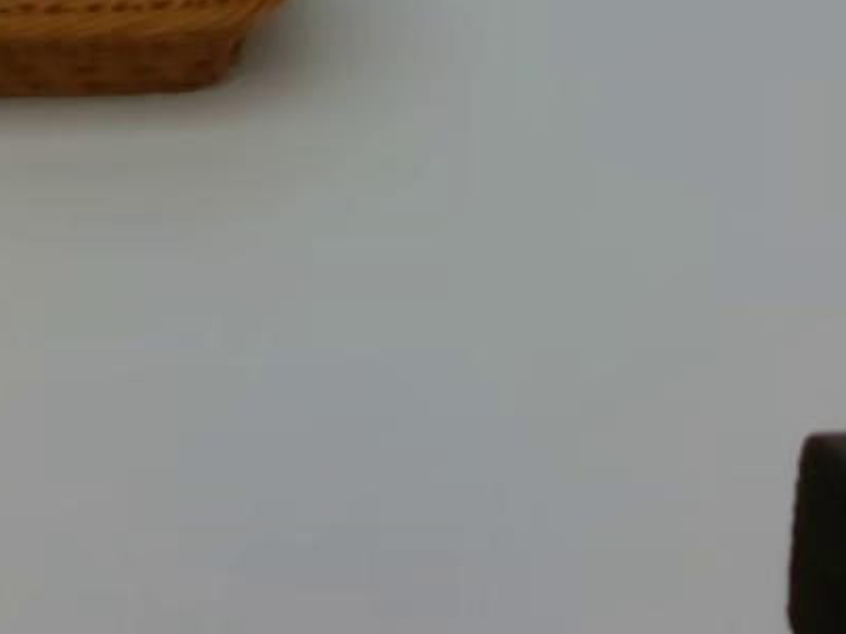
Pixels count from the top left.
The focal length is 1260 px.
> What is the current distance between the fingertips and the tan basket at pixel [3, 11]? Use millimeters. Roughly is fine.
405
